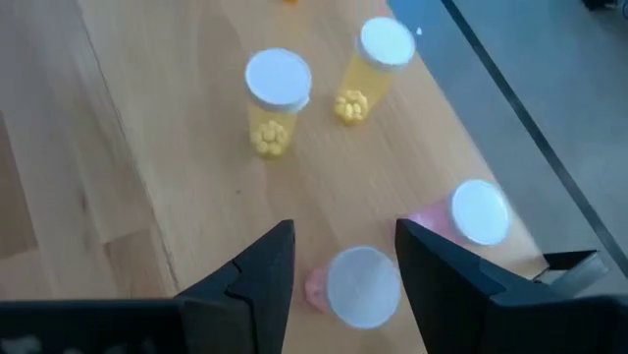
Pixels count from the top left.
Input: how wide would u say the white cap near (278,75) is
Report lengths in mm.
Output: 26
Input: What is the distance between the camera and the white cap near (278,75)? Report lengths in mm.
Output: 126
